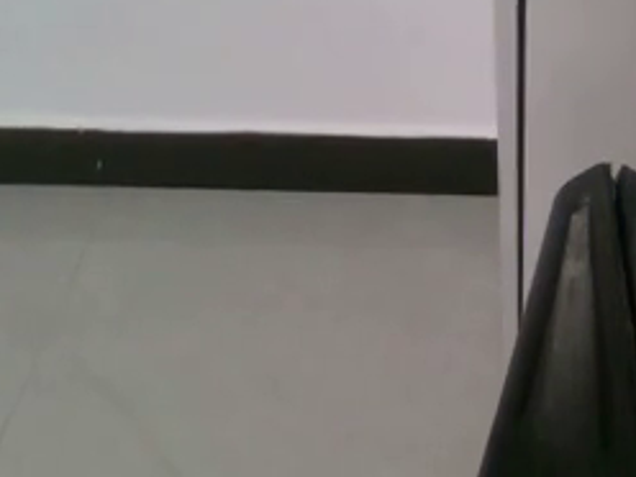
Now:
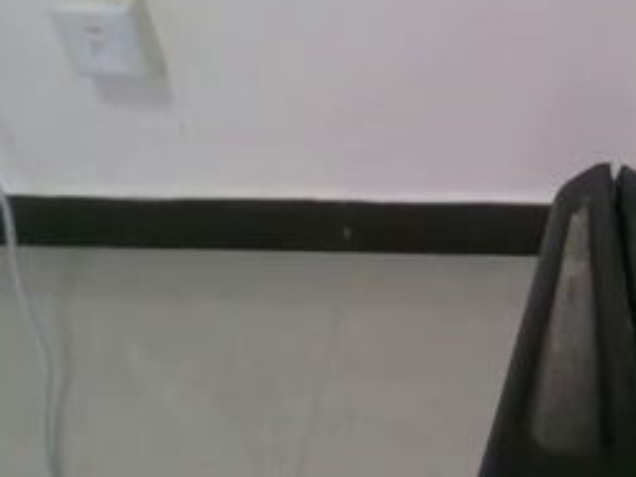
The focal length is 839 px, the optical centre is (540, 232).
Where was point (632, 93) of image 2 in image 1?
[380, 6]
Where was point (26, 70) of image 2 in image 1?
out of view
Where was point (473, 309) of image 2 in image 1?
[227, 255]
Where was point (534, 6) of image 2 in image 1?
out of view
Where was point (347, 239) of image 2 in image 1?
[90, 173]
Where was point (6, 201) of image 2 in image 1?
out of view
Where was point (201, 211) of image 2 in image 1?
out of view
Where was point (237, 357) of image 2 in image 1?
out of view
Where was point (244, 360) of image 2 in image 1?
out of view
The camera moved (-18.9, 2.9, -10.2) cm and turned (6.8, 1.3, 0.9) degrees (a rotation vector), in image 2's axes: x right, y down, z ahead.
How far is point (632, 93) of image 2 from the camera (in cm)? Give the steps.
Same point in image 1: (380, 6)
Lens distortion: small
Without the rotation = (380, 6) rotated by (-6.8, -1.3, -0.9) degrees = (362, 112)
Shift in x = 362 - 632 = -270 px
Pixels from centre = 362 - 540 = -178 px
Depth = (focal length · move right - pixels from centre · move ahead) / shift = (839 · (-18.9) - (-178) · (-10.2)) / (-270) = (-15857.1 - 1815.6) / (-270) = -17672.7 / (-270) = 65.5 cm
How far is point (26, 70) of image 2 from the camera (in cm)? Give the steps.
Same point in image 1: out of view, so can't triangulate
Estimated depth ≈ 63.1 cm
